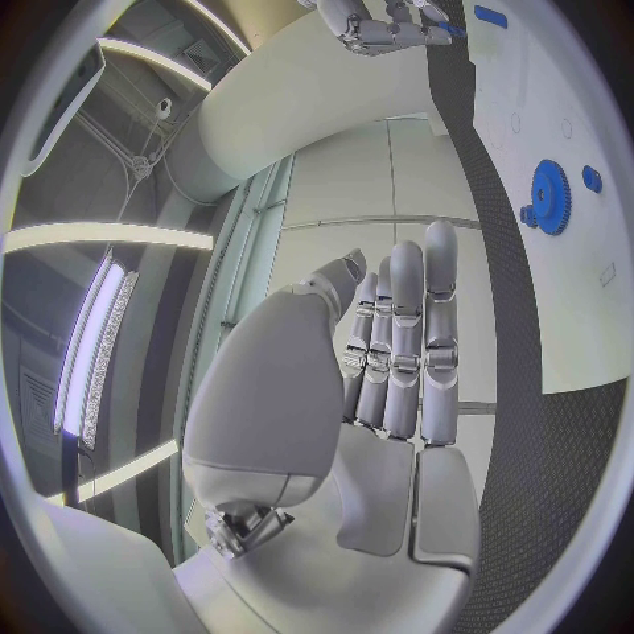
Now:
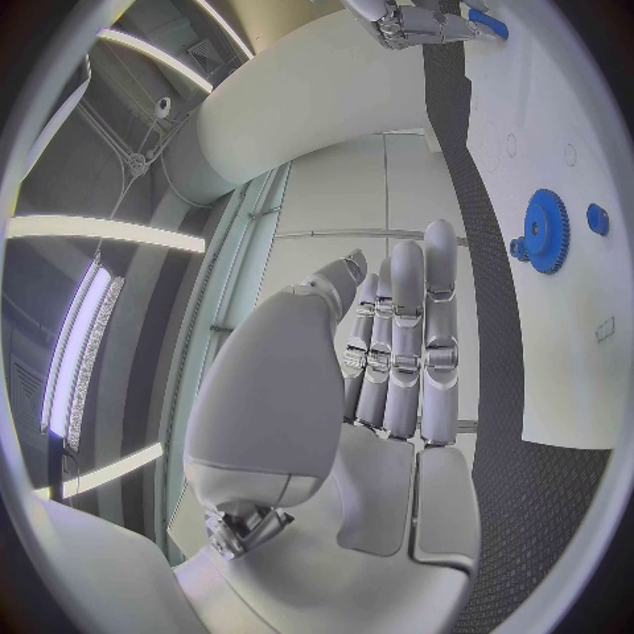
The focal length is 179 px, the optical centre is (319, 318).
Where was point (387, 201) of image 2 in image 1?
[393, 186]
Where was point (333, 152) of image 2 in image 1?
[336, 141]
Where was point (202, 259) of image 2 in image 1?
[210, 256]
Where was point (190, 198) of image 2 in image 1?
[195, 197]
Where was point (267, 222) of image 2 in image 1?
[273, 215]
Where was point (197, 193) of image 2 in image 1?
[202, 191]
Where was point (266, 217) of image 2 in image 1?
[271, 210]
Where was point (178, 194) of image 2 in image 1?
[183, 194]
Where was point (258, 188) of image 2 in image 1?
[262, 182]
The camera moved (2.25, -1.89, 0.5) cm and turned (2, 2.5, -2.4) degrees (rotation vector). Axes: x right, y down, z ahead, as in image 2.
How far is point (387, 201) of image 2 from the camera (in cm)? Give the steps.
Same point in image 1: (393, 186)
Lens distortion: too large to triangulate
Estimated depth ~ 109.2 cm
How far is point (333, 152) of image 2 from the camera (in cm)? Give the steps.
Same point in image 1: (336, 141)
Lens distortion: too large to triangulate
Estimated depth ~ 137.3 cm
